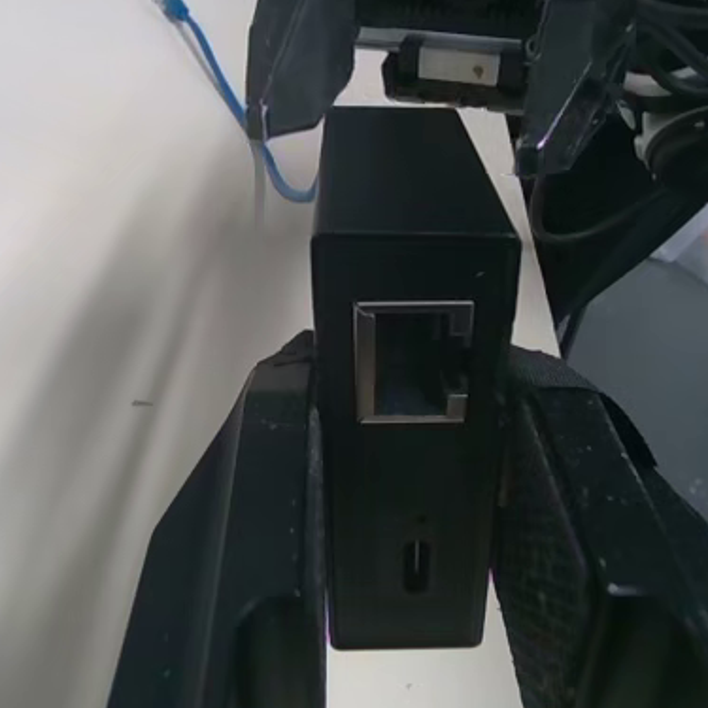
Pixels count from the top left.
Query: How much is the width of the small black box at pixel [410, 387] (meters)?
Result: around 0.019 m
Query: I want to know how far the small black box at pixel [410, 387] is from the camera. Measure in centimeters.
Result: around 7.9 cm
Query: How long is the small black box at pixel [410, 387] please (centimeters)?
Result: around 7.6 cm
